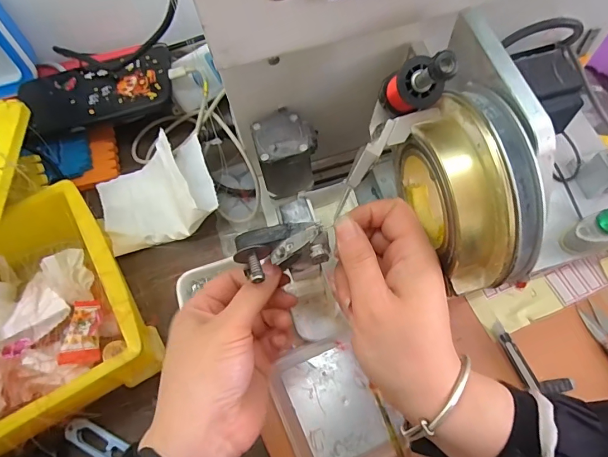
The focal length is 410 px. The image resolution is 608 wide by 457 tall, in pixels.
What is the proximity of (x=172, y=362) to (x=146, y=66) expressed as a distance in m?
0.32

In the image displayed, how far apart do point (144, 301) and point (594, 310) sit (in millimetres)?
414

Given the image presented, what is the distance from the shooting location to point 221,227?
1.402ft

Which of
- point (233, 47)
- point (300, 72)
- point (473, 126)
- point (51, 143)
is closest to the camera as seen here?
point (473, 126)

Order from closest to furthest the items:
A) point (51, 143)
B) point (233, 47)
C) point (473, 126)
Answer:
point (473, 126)
point (233, 47)
point (51, 143)

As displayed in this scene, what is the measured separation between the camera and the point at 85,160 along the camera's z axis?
17.62 inches

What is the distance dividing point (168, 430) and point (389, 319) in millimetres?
134

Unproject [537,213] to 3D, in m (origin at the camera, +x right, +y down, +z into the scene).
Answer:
(0.118, -0.008, 0.205)

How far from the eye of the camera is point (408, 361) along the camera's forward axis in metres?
0.22

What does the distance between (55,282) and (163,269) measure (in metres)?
0.09

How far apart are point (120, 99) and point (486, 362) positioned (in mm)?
428

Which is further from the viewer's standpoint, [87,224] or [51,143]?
[51,143]

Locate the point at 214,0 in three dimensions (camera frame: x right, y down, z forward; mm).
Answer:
(-45, -114, 215)

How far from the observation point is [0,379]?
13.49 inches

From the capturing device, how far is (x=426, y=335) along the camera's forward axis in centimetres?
22.1

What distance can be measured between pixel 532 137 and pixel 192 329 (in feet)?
0.72

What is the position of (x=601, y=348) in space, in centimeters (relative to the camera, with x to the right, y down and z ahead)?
(25.6, 10.4, 34.4)

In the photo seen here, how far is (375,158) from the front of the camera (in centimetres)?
24.4

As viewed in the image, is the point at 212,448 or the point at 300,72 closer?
the point at 212,448

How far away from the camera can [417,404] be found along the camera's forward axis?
0.724 ft

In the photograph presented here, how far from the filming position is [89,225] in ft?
1.16

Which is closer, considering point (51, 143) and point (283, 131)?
point (283, 131)

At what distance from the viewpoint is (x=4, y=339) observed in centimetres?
33.3
